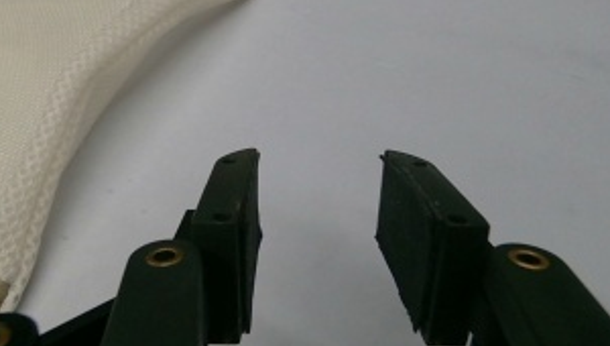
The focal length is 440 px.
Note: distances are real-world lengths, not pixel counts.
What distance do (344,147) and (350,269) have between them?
0.195 feet

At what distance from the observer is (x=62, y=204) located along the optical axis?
19.1 cm

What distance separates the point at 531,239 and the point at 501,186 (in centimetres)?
2.4

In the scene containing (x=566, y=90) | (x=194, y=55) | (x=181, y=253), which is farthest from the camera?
(x=194, y=55)

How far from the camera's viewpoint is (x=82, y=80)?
0.199 meters

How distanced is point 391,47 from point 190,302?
20.8 cm

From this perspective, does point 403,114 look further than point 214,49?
No

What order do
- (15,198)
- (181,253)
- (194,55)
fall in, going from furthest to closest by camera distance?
(194,55) > (15,198) > (181,253)

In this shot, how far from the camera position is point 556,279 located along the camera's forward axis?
6.7 centimetres

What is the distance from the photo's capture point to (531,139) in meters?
0.192

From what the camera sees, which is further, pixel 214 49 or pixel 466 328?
pixel 214 49

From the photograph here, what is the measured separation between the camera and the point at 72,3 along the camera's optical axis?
0.267 m

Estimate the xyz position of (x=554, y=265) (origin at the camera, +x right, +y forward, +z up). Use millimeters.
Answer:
(39, 71, -14)

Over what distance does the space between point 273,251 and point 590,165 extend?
130mm

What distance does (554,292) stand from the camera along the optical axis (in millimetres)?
65

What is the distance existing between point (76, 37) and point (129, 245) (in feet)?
0.472

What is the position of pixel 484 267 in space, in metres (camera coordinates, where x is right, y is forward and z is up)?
(0.030, 0.075, -0.016)

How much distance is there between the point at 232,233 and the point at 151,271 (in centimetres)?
1.4

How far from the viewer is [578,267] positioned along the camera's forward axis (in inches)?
6.09

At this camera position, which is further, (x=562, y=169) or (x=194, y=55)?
(x=194, y=55)

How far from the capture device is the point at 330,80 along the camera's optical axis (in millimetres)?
228

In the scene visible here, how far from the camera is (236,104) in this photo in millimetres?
223

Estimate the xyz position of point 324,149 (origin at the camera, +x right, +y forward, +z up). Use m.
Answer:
(0.008, 0.199, 0.010)
